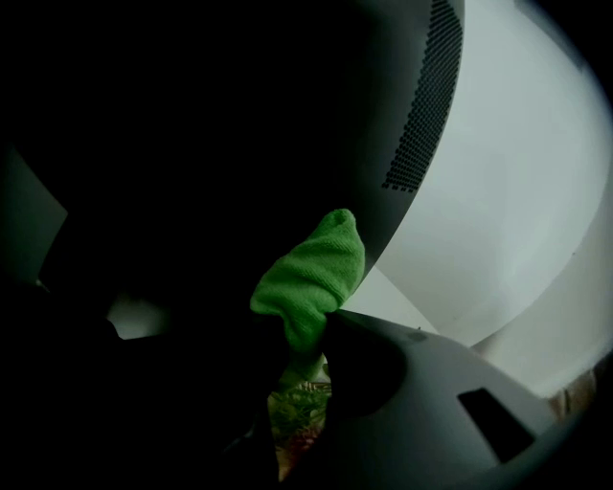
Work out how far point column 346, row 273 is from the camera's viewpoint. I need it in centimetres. 9.2
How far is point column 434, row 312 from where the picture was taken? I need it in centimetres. 25.1
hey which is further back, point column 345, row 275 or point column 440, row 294 point column 440, row 294
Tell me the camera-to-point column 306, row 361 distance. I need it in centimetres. 8.8
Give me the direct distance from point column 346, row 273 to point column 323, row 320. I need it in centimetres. 3.3
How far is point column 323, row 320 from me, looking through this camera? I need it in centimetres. 8.5
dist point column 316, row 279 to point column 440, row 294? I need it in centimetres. 34.8
